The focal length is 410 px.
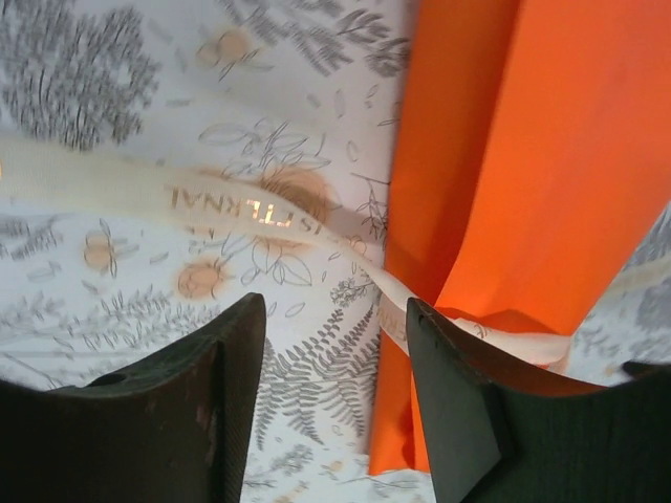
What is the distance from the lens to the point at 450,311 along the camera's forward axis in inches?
8.40

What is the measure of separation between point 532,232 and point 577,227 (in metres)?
0.049

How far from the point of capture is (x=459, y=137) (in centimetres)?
18.9

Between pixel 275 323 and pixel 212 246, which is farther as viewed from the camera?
pixel 275 323

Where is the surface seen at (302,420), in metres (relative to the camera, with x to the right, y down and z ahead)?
(-0.018, 0.106, 0.258)

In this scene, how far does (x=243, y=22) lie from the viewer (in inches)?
6.79

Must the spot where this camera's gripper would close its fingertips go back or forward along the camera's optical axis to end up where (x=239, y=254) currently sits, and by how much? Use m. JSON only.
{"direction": "forward", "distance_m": 0.056}

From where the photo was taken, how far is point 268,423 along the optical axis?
24.7cm

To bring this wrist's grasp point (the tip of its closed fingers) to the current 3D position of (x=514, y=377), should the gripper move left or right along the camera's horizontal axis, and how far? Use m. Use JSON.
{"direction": "right", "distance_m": 0.032}

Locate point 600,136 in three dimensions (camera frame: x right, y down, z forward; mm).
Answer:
(144, -62, 218)

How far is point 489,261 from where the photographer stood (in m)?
0.208

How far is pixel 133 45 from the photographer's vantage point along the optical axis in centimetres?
15.8

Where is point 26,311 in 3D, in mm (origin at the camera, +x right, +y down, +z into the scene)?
(-129, 25, 172)

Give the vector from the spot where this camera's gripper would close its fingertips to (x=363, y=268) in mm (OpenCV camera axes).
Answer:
(17, -9, 91)

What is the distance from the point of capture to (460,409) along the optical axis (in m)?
0.082

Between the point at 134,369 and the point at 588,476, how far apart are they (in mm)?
77

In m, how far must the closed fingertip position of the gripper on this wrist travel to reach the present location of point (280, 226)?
0.073

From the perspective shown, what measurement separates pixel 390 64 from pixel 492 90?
0.059 m

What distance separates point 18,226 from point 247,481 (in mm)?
194

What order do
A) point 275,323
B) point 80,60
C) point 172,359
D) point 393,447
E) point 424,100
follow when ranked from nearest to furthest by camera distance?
point 172,359 < point 80,60 < point 424,100 < point 275,323 < point 393,447

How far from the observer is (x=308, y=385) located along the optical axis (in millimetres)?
251

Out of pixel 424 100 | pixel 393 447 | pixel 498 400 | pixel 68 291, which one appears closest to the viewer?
pixel 498 400

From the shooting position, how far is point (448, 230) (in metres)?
0.207

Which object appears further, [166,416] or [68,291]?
[68,291]

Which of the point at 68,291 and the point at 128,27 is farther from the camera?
the point at 68,291

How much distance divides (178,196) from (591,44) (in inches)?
7.77

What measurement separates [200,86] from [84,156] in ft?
0.181
